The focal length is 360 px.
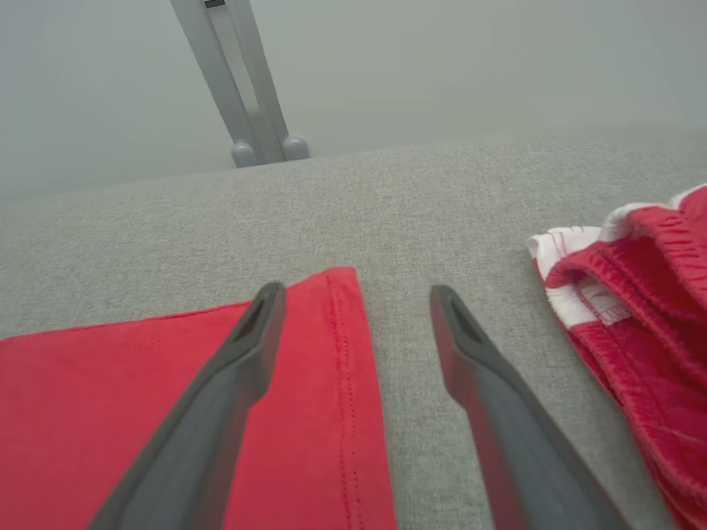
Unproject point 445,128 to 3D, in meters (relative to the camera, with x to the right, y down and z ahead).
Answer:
(0.147, -0.218, 0.581)

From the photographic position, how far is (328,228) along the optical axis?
0.773 feet

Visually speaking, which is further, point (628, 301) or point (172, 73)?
point (172, 73)

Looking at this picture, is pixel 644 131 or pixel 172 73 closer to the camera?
pixel 644 131

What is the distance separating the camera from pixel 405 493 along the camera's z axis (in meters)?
0.135

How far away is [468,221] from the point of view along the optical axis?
0.225 metres

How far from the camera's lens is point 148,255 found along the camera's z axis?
24.0 cm

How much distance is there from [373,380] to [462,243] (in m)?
0.098

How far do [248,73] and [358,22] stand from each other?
0.170 metres

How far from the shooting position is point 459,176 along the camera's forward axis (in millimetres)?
261

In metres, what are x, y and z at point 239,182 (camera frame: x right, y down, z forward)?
(-0.094, -0.069, 0.300)

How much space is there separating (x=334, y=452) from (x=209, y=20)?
21.35 inches

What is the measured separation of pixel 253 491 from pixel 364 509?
0.043m

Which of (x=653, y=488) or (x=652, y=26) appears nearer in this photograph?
(x=653, y=488)

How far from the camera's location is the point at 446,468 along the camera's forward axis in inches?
5.46

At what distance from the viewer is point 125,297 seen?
0.216m

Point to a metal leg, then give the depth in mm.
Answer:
(241, 81), 529 mm

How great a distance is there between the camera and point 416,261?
0.207 meters
